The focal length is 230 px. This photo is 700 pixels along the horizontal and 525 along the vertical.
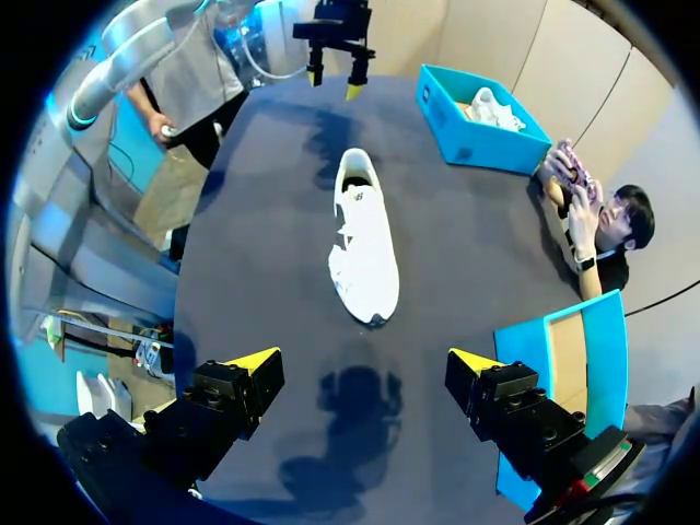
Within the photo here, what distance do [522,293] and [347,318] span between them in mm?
359

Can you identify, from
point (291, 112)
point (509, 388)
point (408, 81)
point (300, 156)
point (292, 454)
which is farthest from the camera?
point (408, 81)

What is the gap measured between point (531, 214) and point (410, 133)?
1.277 ft

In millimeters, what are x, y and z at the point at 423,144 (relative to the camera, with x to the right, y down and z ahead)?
(154, -328, 533)

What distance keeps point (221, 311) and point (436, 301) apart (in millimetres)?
402

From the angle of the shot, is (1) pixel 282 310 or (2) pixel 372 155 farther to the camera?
(2) pixel 372 155

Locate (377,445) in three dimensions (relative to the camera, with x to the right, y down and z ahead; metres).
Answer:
(0.020, 0.295, 0.301)

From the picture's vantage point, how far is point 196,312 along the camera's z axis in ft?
1.208

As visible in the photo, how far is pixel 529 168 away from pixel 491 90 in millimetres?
367

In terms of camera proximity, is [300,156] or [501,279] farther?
[300,156]

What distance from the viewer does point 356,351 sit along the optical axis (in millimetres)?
359

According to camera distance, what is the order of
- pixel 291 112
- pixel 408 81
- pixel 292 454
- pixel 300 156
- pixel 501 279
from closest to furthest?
pixel 292 454
pixel 501 279
pixel 300 156
pixel 291 112
pixel 408 81

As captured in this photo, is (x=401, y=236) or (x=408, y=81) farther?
(x=408, y=81)

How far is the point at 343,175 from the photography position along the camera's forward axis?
389 mm

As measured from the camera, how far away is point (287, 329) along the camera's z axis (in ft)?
1.206

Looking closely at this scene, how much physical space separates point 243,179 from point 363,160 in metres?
0.323

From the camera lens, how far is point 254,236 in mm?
428

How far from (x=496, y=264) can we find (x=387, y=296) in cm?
25.6

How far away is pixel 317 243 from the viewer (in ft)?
1.393

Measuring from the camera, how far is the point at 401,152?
0.518 meters

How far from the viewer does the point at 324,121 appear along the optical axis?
562mm

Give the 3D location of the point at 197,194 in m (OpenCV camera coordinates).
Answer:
(-1.352, -0.602, 1.419)

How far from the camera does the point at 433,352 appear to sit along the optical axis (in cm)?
36.0
